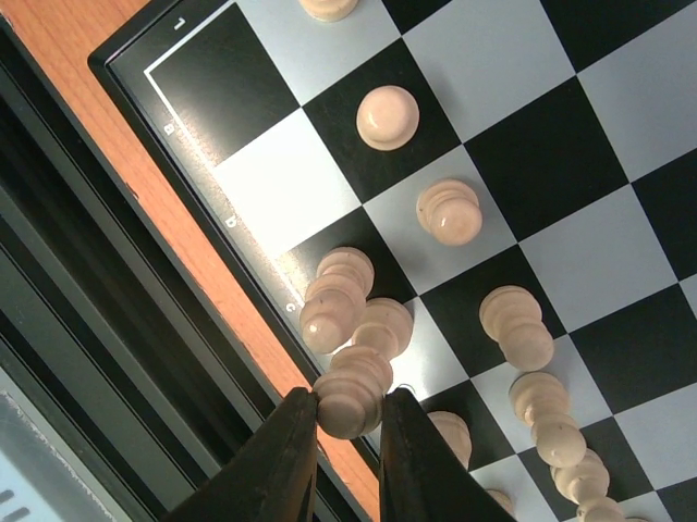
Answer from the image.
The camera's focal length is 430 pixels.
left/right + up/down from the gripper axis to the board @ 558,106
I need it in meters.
right by 0.051 and up by 0.061
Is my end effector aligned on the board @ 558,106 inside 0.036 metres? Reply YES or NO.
NO.
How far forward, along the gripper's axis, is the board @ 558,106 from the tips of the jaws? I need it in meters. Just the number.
0.044
